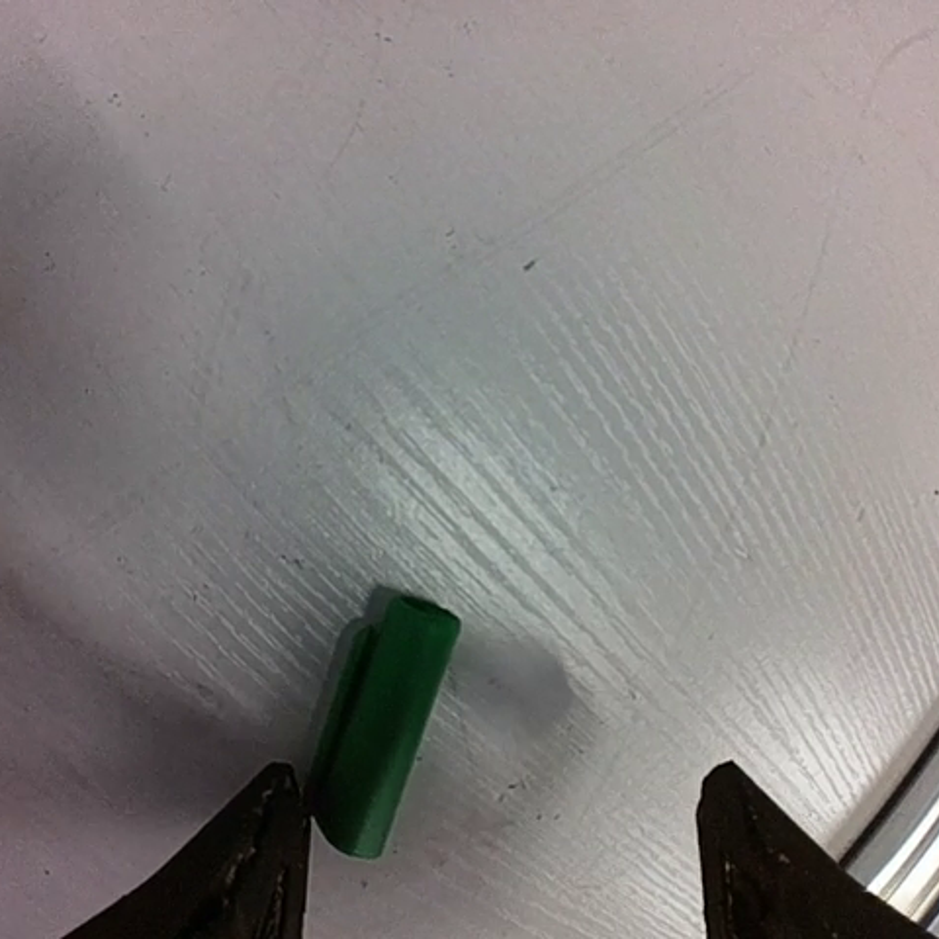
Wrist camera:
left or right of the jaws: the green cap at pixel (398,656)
Left.
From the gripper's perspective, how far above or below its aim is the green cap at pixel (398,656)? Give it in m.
0.020 m up.
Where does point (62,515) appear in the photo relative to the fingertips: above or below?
Above.
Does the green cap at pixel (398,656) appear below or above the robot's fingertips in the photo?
Above.
